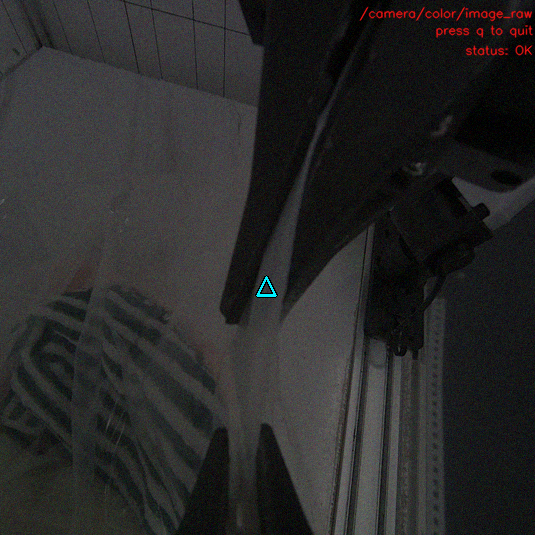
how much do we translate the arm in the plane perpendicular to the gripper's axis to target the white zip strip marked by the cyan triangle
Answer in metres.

0.010 m right and 0.050 m up

